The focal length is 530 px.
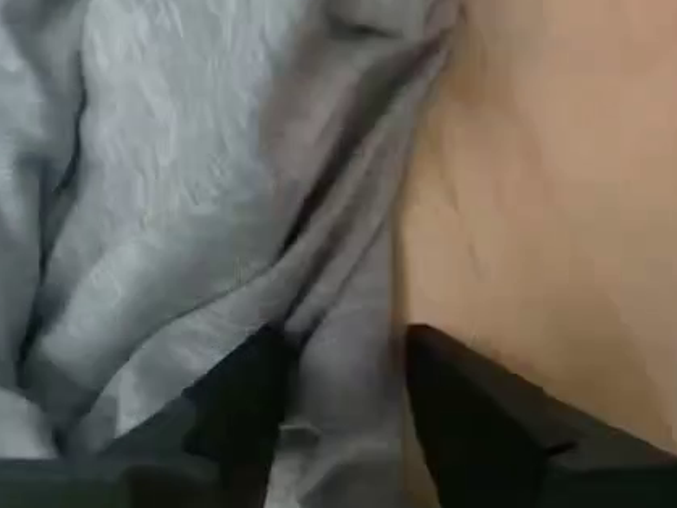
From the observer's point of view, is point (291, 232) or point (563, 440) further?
point (291, 232)

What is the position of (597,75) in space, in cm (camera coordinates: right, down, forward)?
(5.9, -4.1, 12.3)

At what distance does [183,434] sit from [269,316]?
0.207ft

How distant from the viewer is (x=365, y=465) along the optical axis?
11.8 centimetres

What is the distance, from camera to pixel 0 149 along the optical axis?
0.451 ft

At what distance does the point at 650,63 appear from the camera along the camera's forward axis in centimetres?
12.1

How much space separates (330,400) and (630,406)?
62 mm

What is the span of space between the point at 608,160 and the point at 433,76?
0.150 feet

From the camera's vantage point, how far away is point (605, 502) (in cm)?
4.9

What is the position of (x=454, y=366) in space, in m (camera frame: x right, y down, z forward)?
(0.019, 0.018, 0.085)

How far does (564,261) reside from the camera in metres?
0.116

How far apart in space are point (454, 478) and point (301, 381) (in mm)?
47

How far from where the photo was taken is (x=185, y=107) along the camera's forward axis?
12.8cm

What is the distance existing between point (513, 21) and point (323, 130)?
0.175 ft

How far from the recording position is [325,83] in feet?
0.418

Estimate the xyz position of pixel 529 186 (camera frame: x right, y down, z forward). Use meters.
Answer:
(0.043, -0.015, 0.122)

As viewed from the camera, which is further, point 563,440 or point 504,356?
point 504,356

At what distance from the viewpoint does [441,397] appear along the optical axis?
86mm

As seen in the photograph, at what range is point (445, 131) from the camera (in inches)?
5.16

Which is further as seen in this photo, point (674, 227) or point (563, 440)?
point (674, 227)

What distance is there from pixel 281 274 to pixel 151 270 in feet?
0.105
